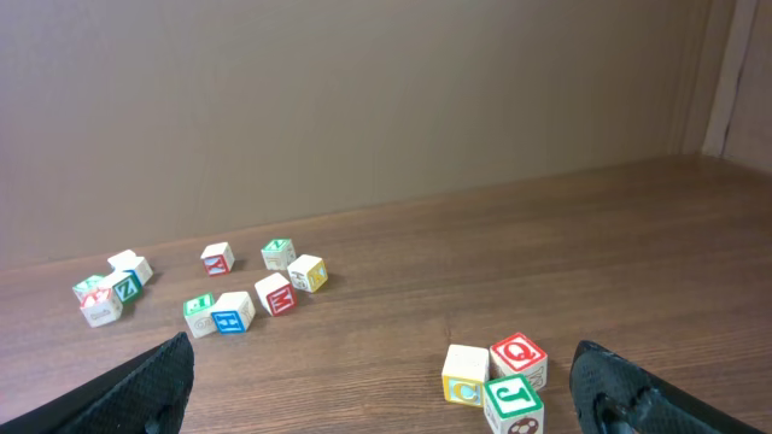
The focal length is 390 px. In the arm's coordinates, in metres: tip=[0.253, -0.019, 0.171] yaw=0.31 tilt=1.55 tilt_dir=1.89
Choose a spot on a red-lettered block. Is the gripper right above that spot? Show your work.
Red-lettered block: pixel (519, 357)
Going straight down, the gripper lands: below the image
Offset right in the image ≈ 0.075 m
Offset up in the image ≈ 0.140 m
Image right, in the arm's axes = (cos(yaw), sin(yaw)) = (cos(0.31), sin(0.31)) = (0.952, 0.305)
Image up, in the arm's axes = (-sin(yaw), cos(yaw)) = (-0.305, 0.952)
Move = offset right · image right + offset up · image up = 0.075 · (0.952, 0.305) + 0.140 · (-0.305, 0.952) = (0.029, 0.156) m
Goal = tip + move = (0.253, -0.019) + (0.029, 0.156) = (0.282, 0.137) m
Length of the move = √(0.029² + 0.156²) = 0.159 m
Lined up (within 0.02 m)? 0.159 ≥ 0.02, so no
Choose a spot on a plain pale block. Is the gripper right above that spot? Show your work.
Plain pale block: pixel (465, 369)
Going straight down, the gripper lands: below the image
Offset right in the image ≈ 0.036 m
Offset up in the image ≈ 0.135 m
Image right, in the arm's axes = (cos(yaw), sin(yaw)) = (cos(0.31), sin(0.31)) = (0.952, 0.305)
Image up, in the arm's axes = (-sin(yaw), cos(yaw)) = (-0.305, 0.952)
Move = offset right · image right + offset up · image up = 0.036 · (0.952, 0.305) + 0.135 · (-0.305, 0.952) = (-0.007, 0.139) m
Goal = tip + move = (0.253, -0.019) + (-0.007, 0.139) = (0.246, 0.120) m
Length of the move = √((-0.007)² + 0.139²) = 0.139 m
Lined up (within 0.02 m)? 0.139 ≥ 0.02, so no
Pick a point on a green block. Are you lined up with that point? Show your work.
Green block: pixel (199, 303)
Going straight down, the gripper lands: below the image
Offset right in the image ≈ -0.221 m
Offset up in the image ≈ 0.257 m
Image right, in the arm's axes = (cos(yaw), sin(yaw)) = (cos(0.31), sin(0.31)) = (0.952, 0.305)
Image up, in the arm's axes = (-sin(yaw), cos(yaw)) = (-0.305, 0.952)
Move = offset right · image right + offset up · image up = -0.221 · (0.952, 0.305) + 0.257 · (-0.305, 0.952) = (-0.289, 0.177) m
Goal = tip + move = (0.253, -0.019) + (-0.289, 0.177) = (-0.036, 0.158) m
Length of the move = √((-0.289)² + 0.177²) = 0.339 m
Lined up (within 0.02 m)? 0.339 ≥ 0.02, so no
